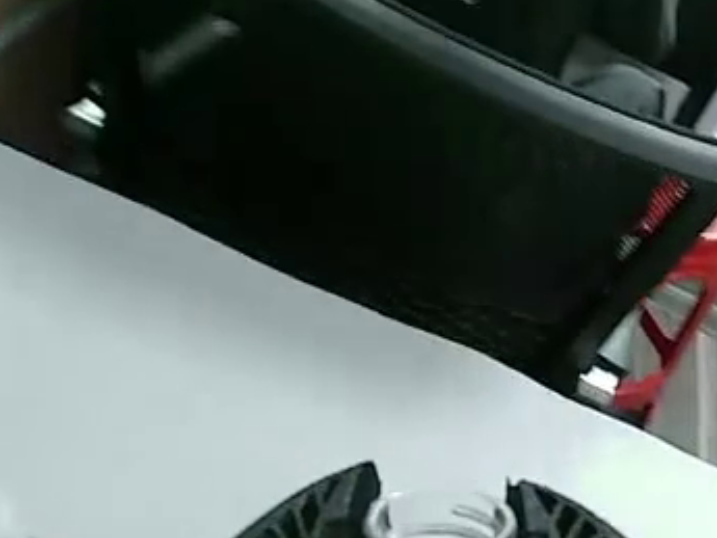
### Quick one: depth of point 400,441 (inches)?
It's 21.2 inches away.

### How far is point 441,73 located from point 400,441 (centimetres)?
I'd say 20.7 centimetres.

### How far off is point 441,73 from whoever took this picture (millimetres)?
That's 515 millimetres.

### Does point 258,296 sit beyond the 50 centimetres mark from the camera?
yes

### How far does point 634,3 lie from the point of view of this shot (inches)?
About 36.4 inches from the camera.

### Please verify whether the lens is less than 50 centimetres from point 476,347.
no

